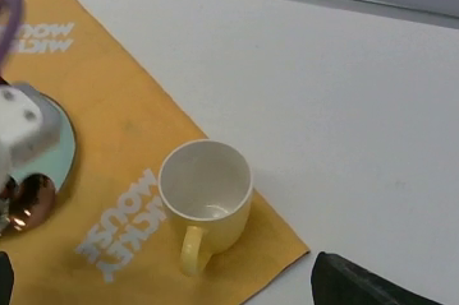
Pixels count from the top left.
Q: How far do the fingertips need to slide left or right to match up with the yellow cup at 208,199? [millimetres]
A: 50 millimeters to the right
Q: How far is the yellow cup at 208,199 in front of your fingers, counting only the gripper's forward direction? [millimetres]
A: 245 millimeters
